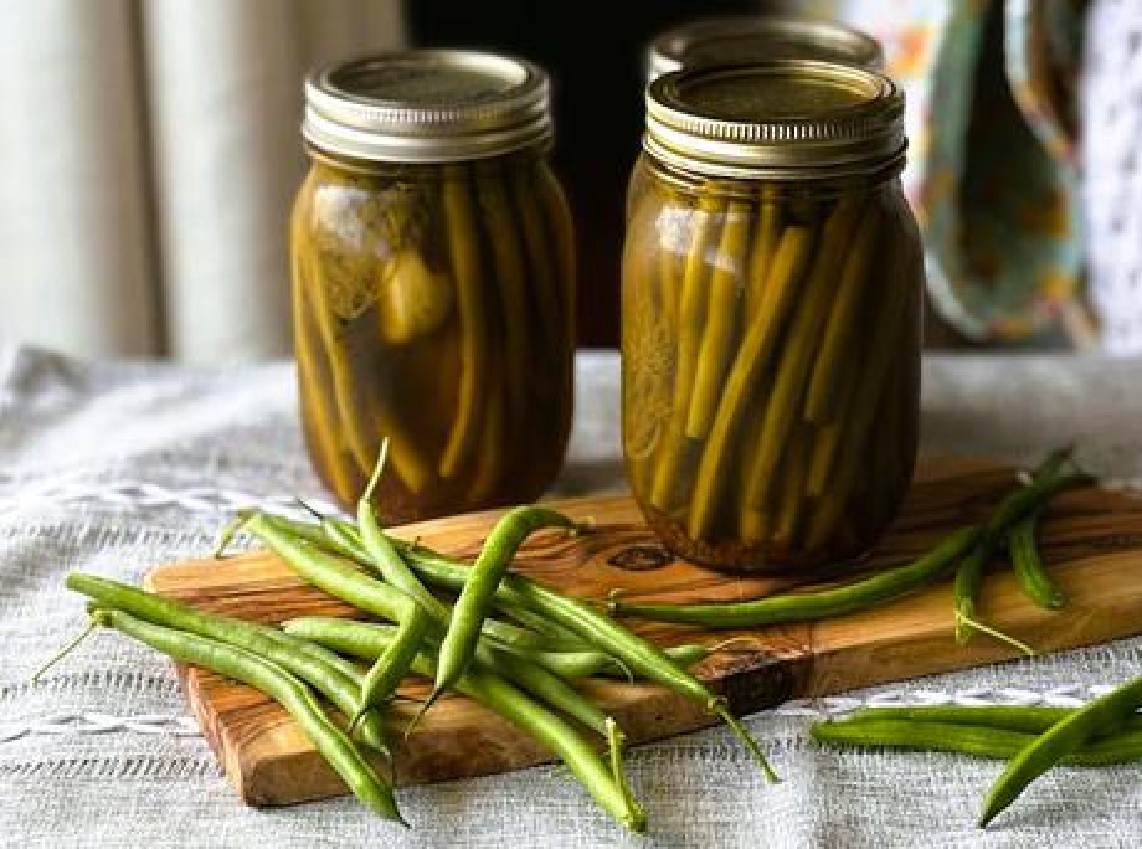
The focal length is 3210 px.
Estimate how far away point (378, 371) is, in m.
0.912
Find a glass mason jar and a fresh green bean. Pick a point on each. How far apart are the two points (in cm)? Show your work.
Glass mason jar: at (773, 314), depth ≈ 83.8 cm
Fresh green bean: at (587, 631), depth ≈ 83.0 cm
Difference in the image plane ≈ 9.6 cm
Depth difference = 83.8 − 83.0 = 0.8 cm
Straight-line distance = √(difference in the image plane² + depth difference²) = √(9.6² + 0.8²) = 9.6 cm
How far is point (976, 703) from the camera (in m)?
0.843
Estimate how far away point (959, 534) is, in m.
0.897
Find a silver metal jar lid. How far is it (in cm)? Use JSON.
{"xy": [775, 120], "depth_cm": 82.6}
